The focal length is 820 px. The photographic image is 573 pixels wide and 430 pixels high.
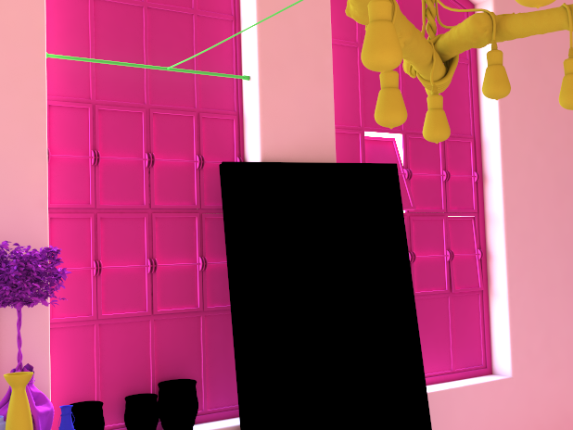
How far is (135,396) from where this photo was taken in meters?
4.56

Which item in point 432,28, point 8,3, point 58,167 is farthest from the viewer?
point 58,167

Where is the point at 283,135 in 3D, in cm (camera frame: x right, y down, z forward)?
(-2, -48, 496)

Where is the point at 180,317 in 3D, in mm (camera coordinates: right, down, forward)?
(-602, 584, 4782)

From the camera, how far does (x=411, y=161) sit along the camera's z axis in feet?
19.0

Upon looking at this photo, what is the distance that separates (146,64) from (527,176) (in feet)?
9.82

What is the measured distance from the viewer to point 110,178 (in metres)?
4.62

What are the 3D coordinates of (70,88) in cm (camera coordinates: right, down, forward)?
(-115, -68, 453)

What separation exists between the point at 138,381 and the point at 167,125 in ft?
4.75

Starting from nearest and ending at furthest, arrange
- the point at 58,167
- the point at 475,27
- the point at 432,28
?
the point at 475,27 < the point at 432,28 < the point at 58,167

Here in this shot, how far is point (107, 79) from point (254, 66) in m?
0.86

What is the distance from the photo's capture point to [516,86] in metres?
6.11

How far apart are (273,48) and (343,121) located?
2.58 ft

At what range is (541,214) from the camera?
6161 millimetres

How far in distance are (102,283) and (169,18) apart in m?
1.57

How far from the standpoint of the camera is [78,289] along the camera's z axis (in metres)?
4.48

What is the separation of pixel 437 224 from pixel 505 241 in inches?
21.4

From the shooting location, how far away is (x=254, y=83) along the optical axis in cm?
494

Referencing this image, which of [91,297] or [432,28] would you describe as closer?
[432,28]

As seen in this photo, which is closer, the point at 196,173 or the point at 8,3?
the point at 8,3

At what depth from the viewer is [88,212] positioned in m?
4.53

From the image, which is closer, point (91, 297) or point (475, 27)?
point (475, 27)

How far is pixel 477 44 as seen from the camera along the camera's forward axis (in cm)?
298
